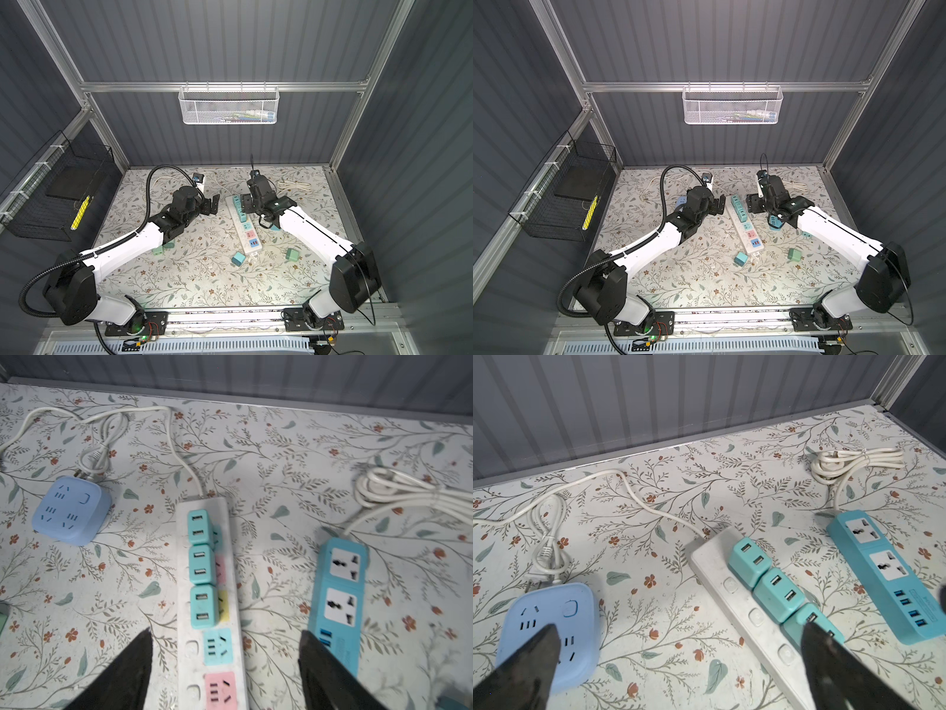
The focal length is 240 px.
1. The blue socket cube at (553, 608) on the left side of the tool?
Yep
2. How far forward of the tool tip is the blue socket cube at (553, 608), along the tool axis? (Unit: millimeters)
About 135 mm.
